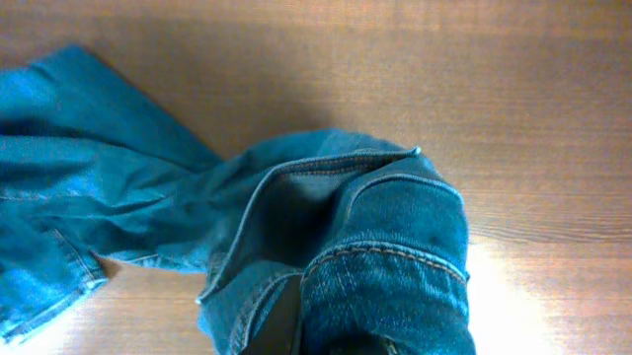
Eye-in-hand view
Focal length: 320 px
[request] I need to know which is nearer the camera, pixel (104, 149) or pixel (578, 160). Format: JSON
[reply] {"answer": "pixel (104, 149)"}
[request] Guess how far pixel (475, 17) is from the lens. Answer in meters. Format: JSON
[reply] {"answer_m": 0.41}
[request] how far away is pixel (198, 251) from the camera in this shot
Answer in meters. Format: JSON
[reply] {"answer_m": 0.37}
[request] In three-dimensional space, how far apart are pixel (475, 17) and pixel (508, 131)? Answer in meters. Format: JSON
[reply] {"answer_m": 0.16}
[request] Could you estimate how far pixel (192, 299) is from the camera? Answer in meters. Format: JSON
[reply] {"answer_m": 0.39}
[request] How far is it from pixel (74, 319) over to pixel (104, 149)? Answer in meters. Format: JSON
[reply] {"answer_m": 0.21}
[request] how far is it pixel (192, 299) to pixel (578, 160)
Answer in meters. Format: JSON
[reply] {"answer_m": 0.54}
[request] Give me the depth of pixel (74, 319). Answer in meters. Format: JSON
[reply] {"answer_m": 0.38}
